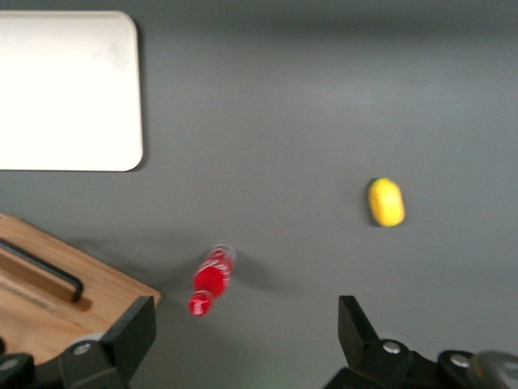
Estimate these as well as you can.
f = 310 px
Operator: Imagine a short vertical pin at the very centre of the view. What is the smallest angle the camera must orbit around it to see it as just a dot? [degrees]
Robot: ~10 deg
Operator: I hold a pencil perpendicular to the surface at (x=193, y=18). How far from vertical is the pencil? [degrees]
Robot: ~0 deg
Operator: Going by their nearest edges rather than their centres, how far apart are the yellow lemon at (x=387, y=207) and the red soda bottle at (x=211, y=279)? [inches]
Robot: ~10 inches
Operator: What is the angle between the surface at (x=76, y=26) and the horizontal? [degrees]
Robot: ~0 deg
